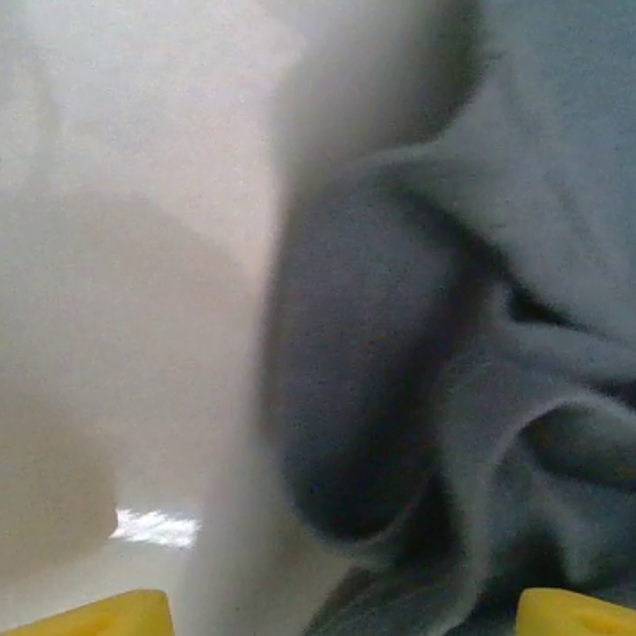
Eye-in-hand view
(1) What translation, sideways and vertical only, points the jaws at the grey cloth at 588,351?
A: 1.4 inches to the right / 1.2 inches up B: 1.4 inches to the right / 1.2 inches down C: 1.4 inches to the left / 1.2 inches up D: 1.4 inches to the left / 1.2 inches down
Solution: A
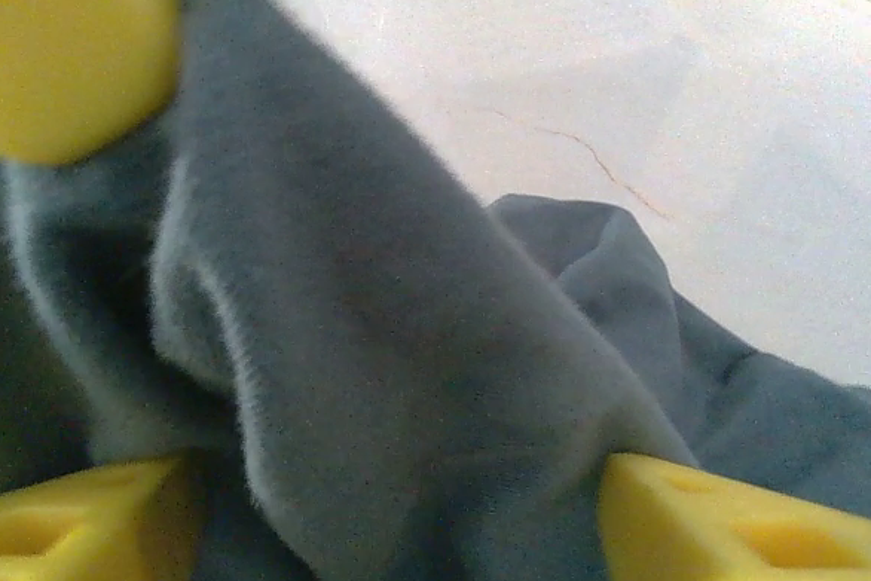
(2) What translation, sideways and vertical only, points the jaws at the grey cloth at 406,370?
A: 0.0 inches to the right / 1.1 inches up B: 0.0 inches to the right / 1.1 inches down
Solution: A
